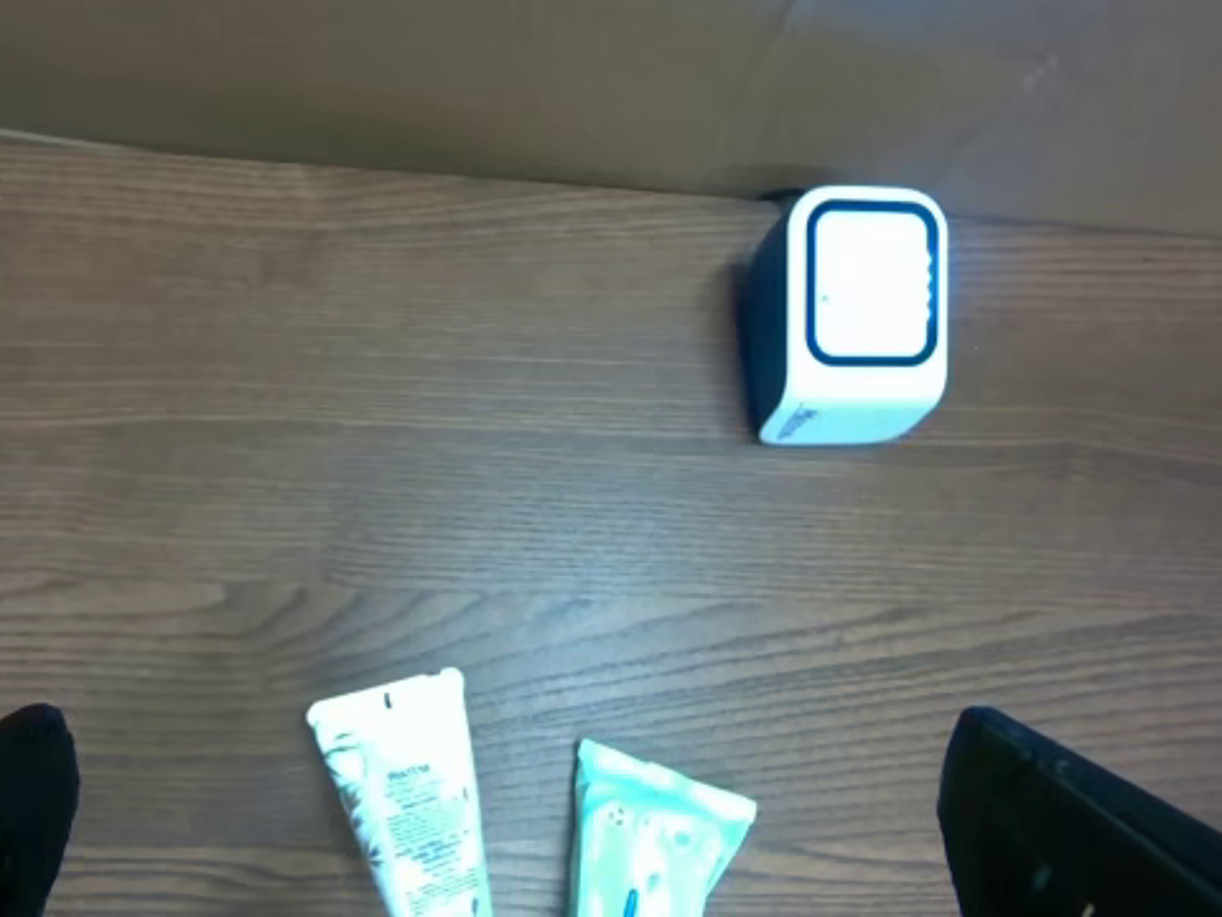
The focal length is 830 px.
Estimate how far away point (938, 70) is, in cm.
42.3
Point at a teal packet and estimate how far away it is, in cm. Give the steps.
Position in the image: (663, 826)
Opposite edges: (579, 827), (744, 835)
Apparent size = √((744 − 579)² + (835 − 827)²) = 165 px
True size ≈ 8.1 cm
Distance = focal length × true size ÷ apparent size = 830 × 8.1 ÷ 165 = 40.7 cm
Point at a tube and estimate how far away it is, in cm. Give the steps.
Position in the image: (393, 729)
Opposite edges: (345, 809), (476, 791)
Apparent size = √((476 − 345)² + (809 − 791)²) = 132 px
True size ≈ 6.0 cm
Distance = focal length × true size ÷ apparent size = 830 × 6.0 ÷ 132 = 37.7 cm
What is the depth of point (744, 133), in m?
0.473
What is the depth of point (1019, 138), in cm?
46.9
